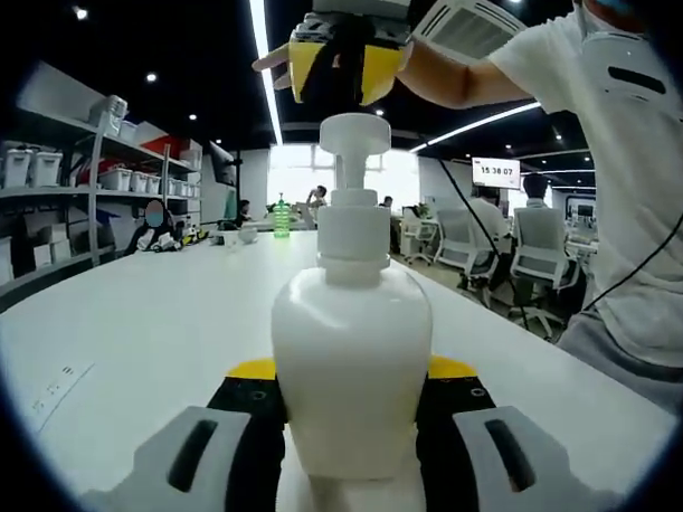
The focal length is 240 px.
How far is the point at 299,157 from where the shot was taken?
19.910ft

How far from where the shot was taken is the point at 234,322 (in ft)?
1.024

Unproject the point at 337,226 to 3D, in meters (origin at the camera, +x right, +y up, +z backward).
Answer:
(-0.002, 0.010, -0.079)

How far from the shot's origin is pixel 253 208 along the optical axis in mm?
5908

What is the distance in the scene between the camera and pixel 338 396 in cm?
7.3

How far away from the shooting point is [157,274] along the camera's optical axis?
0.532 metres

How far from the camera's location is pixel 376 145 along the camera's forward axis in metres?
0.084

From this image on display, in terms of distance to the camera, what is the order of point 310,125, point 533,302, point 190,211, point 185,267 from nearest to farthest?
point 185,267 → point 533,302 → point 190,211 → point 310,125

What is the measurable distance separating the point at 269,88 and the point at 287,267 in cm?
324.5

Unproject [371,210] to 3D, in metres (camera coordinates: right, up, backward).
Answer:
(0.010, 0.015, -0.078)

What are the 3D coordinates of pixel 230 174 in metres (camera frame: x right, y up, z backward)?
(-1.047, 0.755, -1.955)

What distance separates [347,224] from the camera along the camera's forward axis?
7.8cm

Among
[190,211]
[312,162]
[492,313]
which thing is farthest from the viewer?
[312,162]

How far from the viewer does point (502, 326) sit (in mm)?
272

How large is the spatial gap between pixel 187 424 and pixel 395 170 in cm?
683.3

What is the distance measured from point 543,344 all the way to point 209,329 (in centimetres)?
45.3

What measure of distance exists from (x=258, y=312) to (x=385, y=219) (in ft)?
1.063

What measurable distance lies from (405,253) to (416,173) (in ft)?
10.349

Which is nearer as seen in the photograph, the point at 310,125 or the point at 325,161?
the point at 310,125

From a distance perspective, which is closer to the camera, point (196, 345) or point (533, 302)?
point (196, 345)

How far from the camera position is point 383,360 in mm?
69

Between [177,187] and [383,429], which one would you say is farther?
[177,187]

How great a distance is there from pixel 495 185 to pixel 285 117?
4.548 meters
